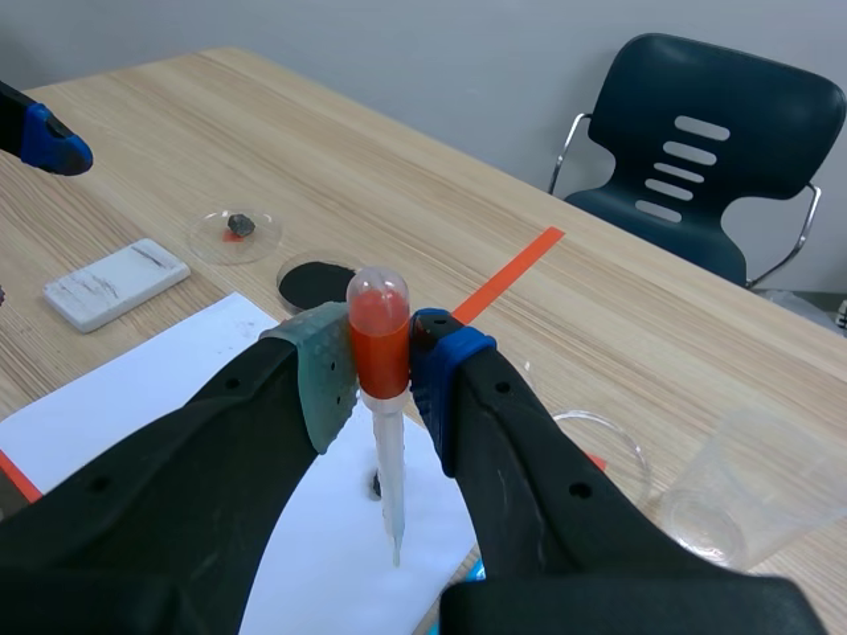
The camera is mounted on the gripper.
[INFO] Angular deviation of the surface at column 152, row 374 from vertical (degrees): 90°
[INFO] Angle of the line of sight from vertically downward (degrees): 45°
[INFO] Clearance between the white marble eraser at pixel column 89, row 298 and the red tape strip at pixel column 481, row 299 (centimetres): 24.6 cm
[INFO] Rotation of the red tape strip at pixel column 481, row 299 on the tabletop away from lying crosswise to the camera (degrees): 52°
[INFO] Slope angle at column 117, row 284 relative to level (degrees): 0°
